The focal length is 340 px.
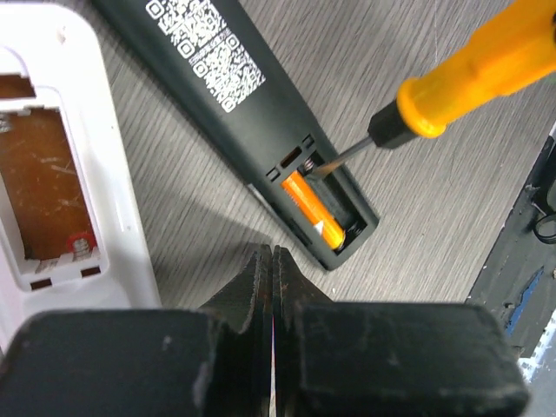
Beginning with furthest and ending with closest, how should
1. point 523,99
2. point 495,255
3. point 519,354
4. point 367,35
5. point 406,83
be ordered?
point 519,354, point 495,255, point 523,99, point 367,35, point 406,83

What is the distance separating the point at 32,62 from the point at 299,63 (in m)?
0.094

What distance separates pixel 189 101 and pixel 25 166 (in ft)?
0.177

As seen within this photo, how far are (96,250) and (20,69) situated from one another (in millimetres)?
55

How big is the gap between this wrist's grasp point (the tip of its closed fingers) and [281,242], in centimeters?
0.9

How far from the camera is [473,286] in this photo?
0.226m

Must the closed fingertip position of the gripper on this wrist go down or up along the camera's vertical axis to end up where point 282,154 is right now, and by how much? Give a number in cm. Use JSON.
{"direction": "up", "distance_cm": 4.0}

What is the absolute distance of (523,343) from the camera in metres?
0.266

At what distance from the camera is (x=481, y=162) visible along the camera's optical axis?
204 mm

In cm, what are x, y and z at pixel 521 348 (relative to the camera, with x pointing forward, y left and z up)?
(26.6, -19.1, -10.9)

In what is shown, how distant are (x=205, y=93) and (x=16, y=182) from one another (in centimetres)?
6.4

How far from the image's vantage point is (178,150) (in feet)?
0.424

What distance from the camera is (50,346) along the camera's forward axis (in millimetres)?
32

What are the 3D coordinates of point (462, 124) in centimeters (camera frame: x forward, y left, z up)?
(19.1, -10.4, 4.8)

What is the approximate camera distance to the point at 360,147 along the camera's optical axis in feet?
0.400

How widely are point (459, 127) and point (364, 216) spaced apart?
86 mm

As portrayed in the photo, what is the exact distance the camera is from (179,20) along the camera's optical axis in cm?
10.7

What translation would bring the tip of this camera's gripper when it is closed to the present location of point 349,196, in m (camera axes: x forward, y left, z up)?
(0.000, -0.034, 0.024)

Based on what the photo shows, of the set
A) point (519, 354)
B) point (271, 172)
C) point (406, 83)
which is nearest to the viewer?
point (406, 83)

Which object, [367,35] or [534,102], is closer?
[367,35]

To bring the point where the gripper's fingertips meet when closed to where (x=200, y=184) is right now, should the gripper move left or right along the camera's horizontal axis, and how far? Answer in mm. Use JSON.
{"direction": "left", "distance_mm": 28}

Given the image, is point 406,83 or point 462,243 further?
point 462,243

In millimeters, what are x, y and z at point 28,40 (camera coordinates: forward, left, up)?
(89, 66, 45)

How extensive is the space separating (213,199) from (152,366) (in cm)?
11.1

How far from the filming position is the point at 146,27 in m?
0.103

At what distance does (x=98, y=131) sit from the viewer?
10.1 centimetres

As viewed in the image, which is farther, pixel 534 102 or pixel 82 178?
pixel 534 102
